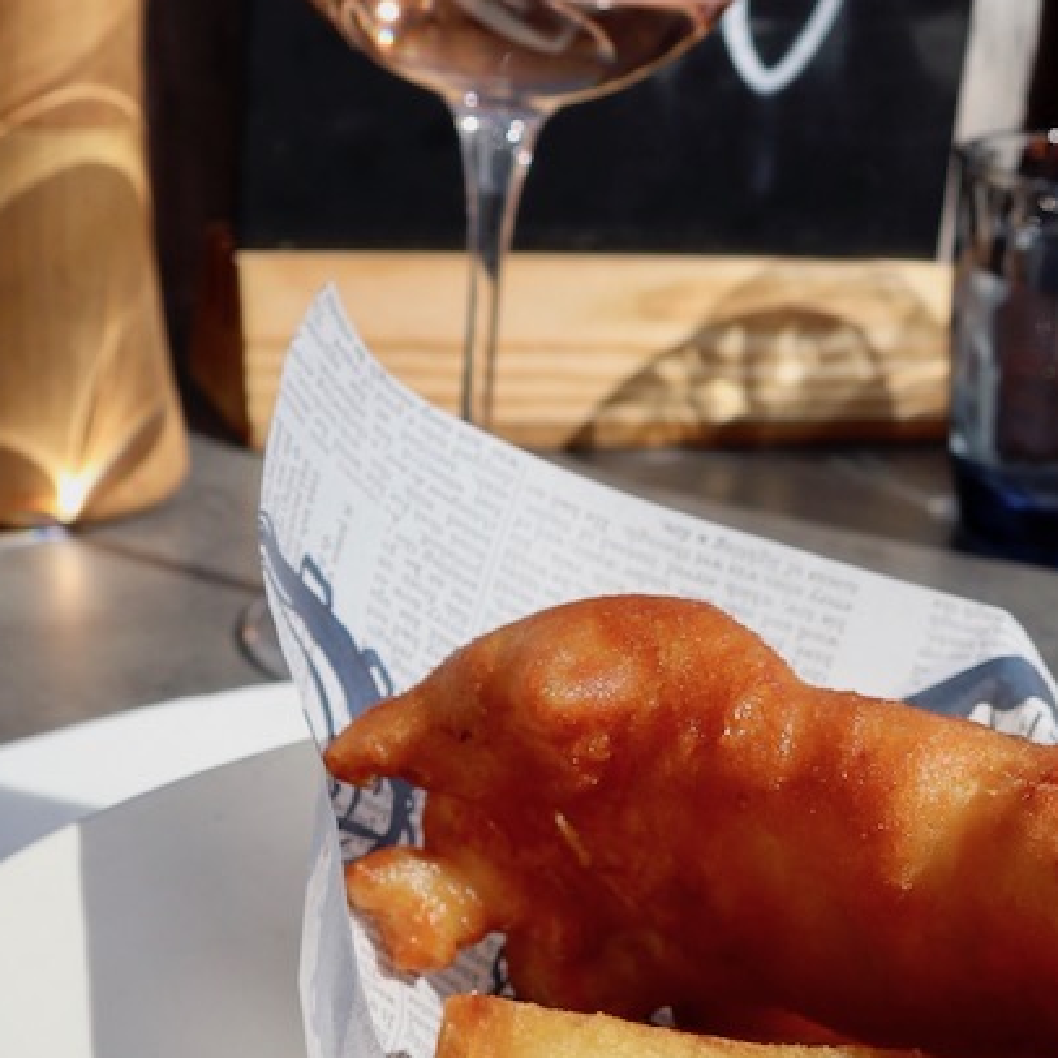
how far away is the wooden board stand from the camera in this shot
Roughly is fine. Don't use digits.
eight hundred twenty-two millimetres
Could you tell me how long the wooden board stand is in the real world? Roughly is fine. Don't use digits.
one hundred seventy-three millimetres
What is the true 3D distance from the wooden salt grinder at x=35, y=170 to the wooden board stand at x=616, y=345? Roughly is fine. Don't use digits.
one hundred sixty-five millimetres
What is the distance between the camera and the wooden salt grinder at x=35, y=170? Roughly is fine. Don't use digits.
six hundred ninety millimetres
